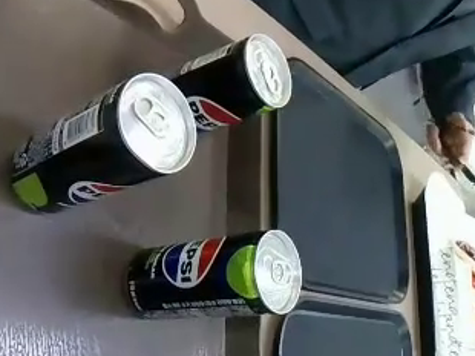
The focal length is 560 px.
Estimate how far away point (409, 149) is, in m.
0.930
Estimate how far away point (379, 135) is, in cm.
80.4
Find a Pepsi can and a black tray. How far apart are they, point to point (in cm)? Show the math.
Pepsi can: at (236, 83), depth ≈ 34.1 cm
Black tray: at (337, 180), depth ≈ 67.8 cm
Gap in the image plane ≈ 8.2 cm
Depth gap = 67.8 − 34.1 = 33.7 cm
Straight-line distance = √(gap in the image plane² + depth gap²) = √(8.2² + 33.7²) = 34.7 cm
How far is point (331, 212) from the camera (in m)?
0.653
